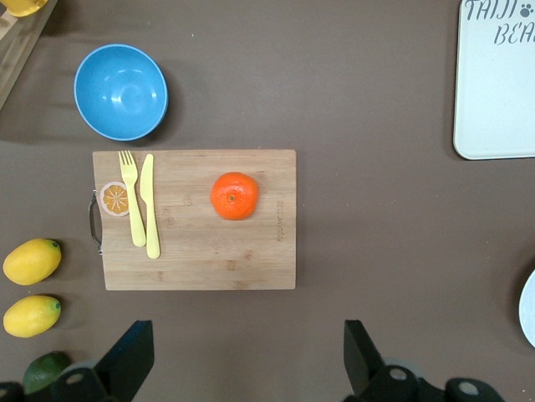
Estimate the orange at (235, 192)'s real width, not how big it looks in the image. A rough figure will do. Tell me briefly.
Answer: About 0.07 meters across.
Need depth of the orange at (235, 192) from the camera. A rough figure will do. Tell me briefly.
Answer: It's 0.48 meters away.
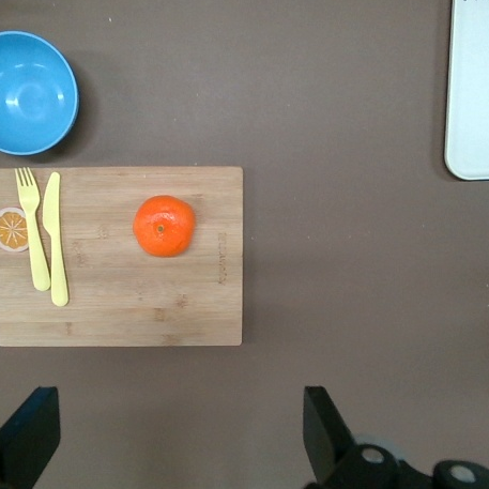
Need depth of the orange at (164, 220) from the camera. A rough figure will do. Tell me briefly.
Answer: It's 0.48 meters away.
